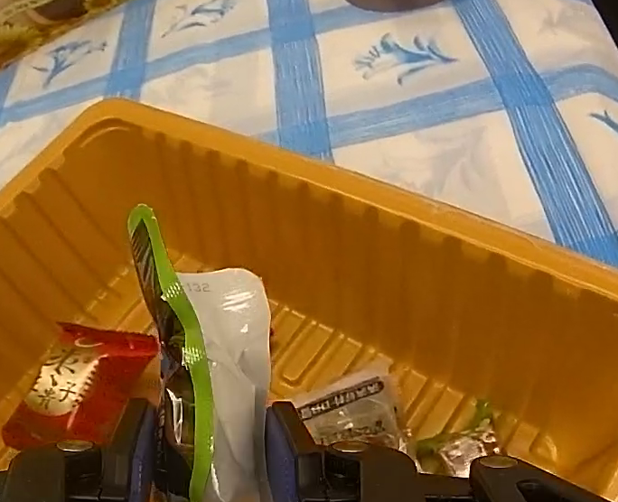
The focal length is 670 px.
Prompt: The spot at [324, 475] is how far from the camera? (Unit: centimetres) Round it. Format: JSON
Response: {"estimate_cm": 10}

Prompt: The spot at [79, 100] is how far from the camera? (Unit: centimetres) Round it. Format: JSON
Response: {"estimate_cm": 43}

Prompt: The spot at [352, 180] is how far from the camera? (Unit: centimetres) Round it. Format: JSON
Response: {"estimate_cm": 23}

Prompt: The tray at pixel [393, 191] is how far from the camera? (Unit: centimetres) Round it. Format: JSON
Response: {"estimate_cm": 22}

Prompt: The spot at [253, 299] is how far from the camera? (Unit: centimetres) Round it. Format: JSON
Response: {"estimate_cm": 14}

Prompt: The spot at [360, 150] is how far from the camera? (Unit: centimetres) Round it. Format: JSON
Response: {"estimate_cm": 33}

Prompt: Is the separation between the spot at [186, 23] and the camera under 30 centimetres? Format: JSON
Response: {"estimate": false}

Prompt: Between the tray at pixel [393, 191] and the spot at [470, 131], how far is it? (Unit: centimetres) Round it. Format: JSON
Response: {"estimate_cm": 12}

